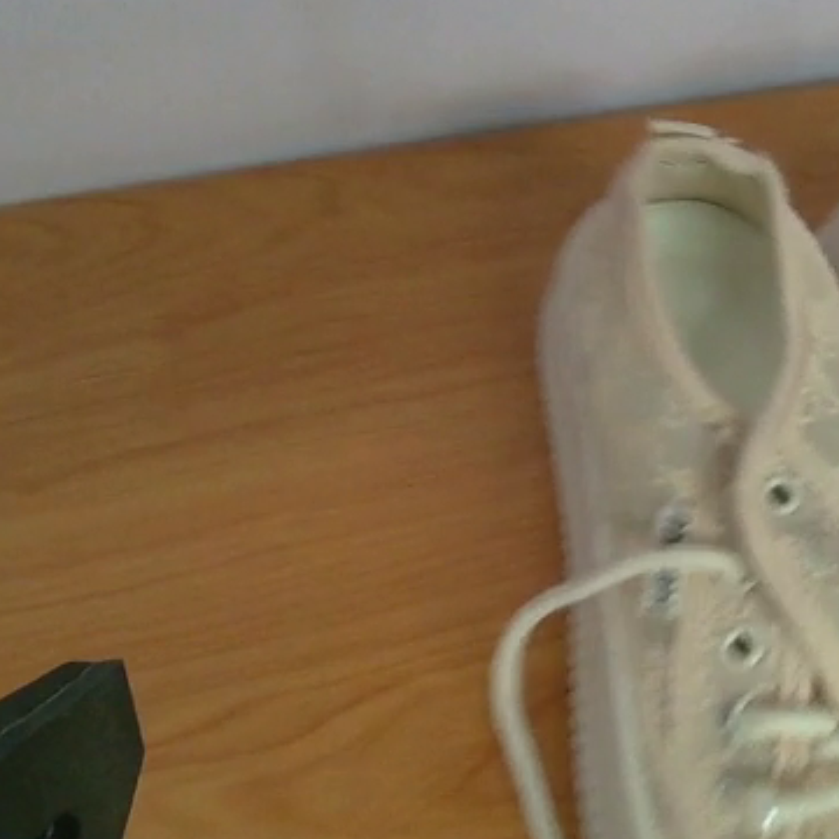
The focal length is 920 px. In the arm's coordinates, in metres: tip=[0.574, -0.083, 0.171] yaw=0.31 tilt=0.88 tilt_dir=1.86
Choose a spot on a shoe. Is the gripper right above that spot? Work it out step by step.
Shoe: at (767, 635)
Going straight down, the gripper lands at: (528, 782)
Error right in the image ≈ 0.049 m
Error up in the image ≈ 0.025 m
Image right, in the arm's axes = (cos(yaw), sin(yaw)) = (cos(0.31), sin(0.31)) = (0.952, 0.305)
Image up, in the arm's axes = (-sin(yaw), cos(yaw)) = (-0.305, 0.952)
Move = error right × image right + error up × image up = 0.049 × (0.952, 0.305) + 0.025 × (-0.305, 0.952) = (0.039, 0.039) m
Goal = tip + move = (0.574, -0.083) + (0.039, 0.039) = (0.613, -0.044) m
Distance to move = √(0.039² + 0.039²) = 0.055 m
Lined up (within 0.02 m)? 0.055 ≥ 0.02, so no
